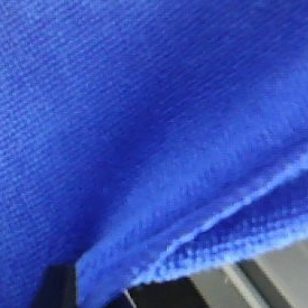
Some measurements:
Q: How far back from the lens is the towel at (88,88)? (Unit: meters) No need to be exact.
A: roughly 0.14 meters
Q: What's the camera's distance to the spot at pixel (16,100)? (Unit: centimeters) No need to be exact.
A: roughly 14 centimeters
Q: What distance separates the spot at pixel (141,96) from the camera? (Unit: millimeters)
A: roughly 139 millimeters
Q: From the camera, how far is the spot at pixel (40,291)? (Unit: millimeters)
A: roughly 101 millimeters
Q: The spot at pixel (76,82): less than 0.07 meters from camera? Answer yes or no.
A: no
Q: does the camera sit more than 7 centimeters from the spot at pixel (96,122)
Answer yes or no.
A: yes
